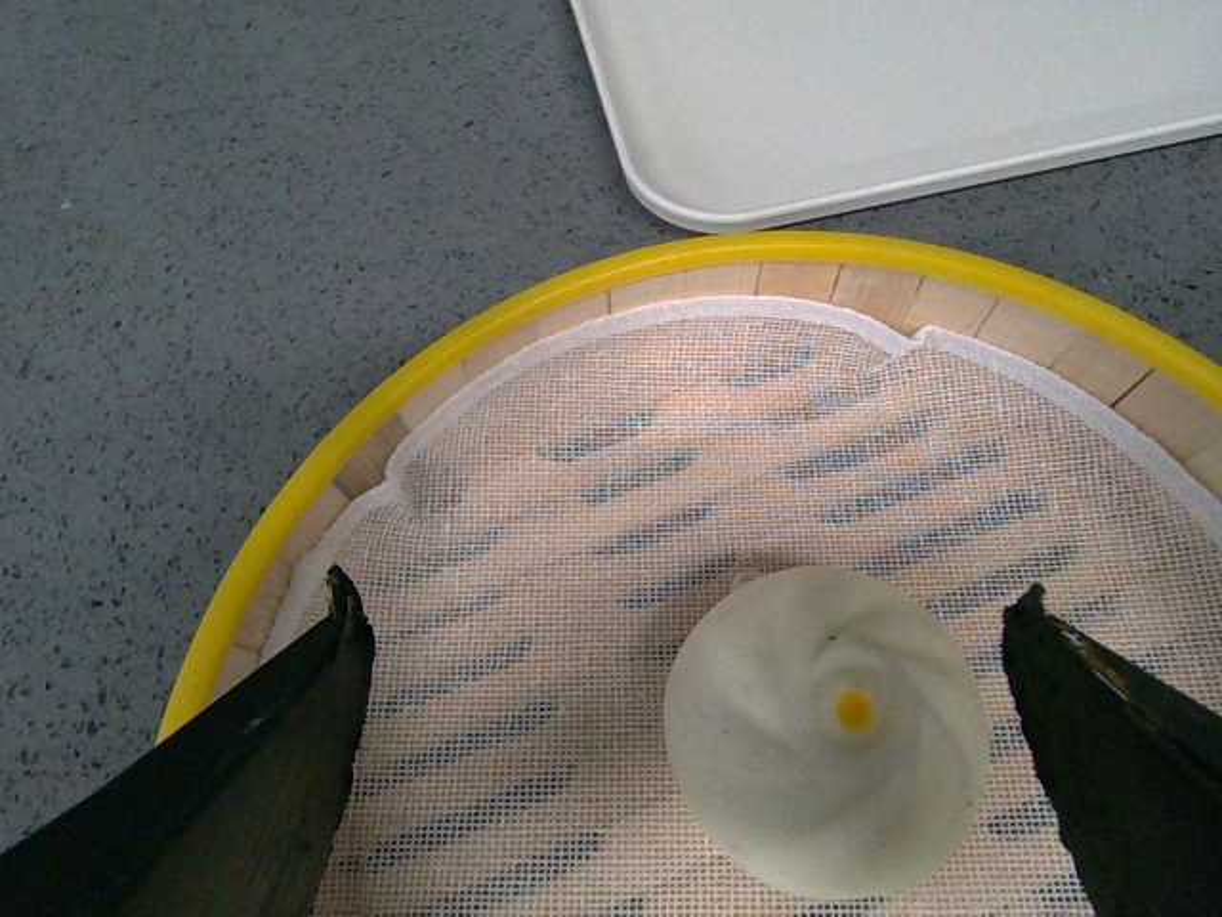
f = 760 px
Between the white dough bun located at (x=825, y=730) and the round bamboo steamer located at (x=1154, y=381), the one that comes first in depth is the white dough bun.
